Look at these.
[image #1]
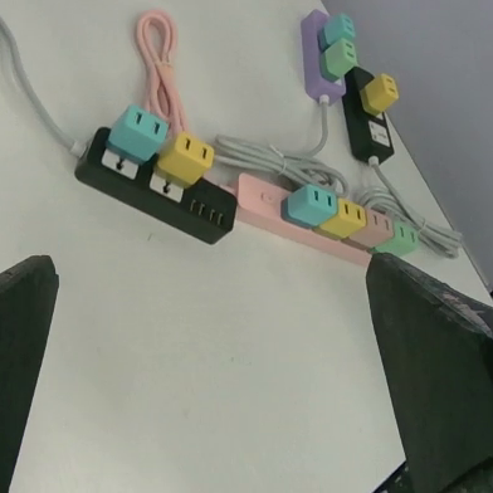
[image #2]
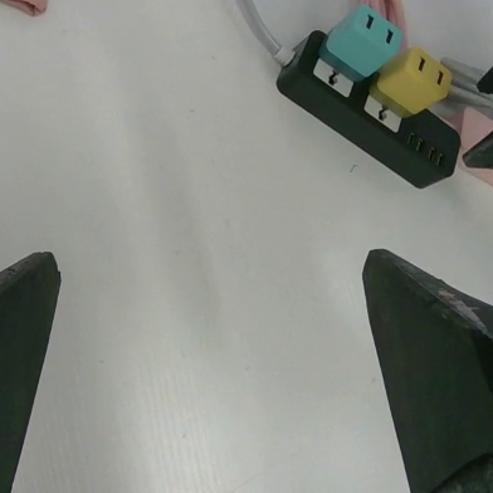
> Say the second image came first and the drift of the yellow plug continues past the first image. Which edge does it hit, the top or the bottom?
the bottom
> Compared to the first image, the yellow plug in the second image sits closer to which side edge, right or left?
right
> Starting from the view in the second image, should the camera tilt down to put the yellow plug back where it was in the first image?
no
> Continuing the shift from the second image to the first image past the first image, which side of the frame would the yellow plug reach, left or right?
left
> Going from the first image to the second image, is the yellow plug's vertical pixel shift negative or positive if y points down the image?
negative
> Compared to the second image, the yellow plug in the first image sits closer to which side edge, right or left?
left
